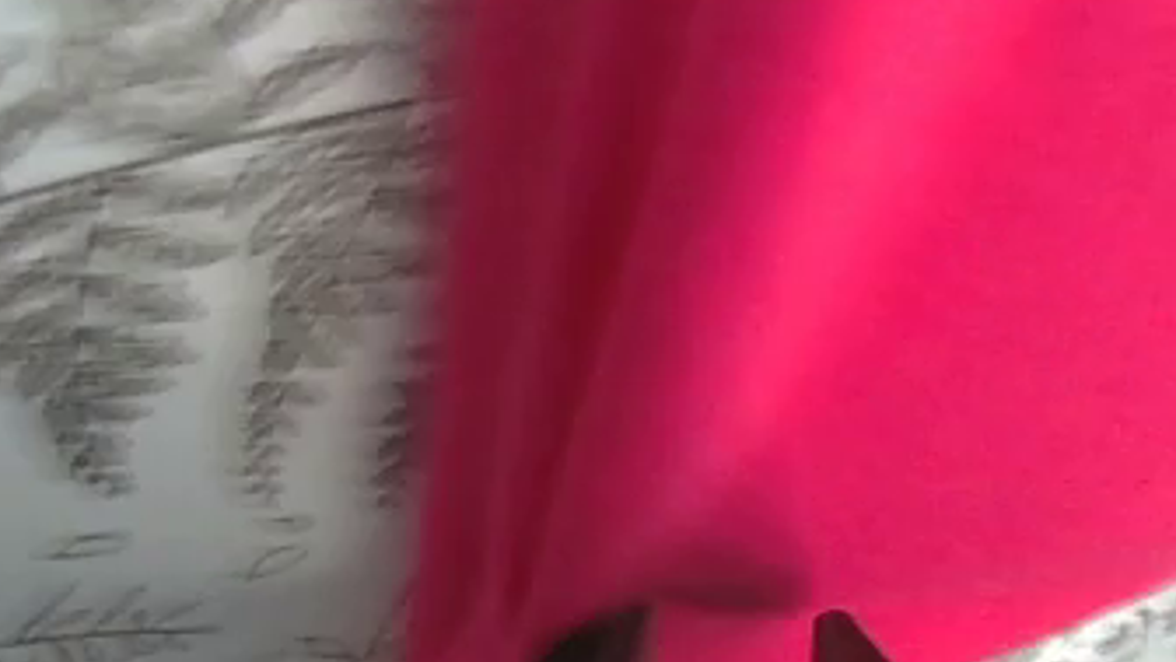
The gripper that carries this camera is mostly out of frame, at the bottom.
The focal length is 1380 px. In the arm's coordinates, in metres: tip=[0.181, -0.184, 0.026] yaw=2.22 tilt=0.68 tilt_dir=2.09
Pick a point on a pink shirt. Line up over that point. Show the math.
Pink shirt: at (1037, 134)
Spot straight below the gripper: (713, 628)
Offset right in the picture ≈ 0.034 m
Offset up in the picture ≈ 0.052 m
Picture right, in the arm's axes = (cos(yaw), sin(yaw)) = (cos(2.22), sin(2.22)) = (-0.605, 0.797)
Picture up, in the arm's axes = (-sin(yaw), cos(yaw)) = (-0.797, -0.605)
Move = offset right · picture right + offset up · picture up = 0.034 · (-0.605, 0.797) + 0.052 · (-0.797, -0.605) = (-0.062, -0.004) m
New position = tip + move = (0.181, -0.184) + (-0.062, -0.004) = (0.119, -0.188) m
Distance to move = √((-0.062)² + (-0.004)²) = 0.062 m
Lined up to begin with (within 0.02 m)? 0.062 ≥ 0.02, so no
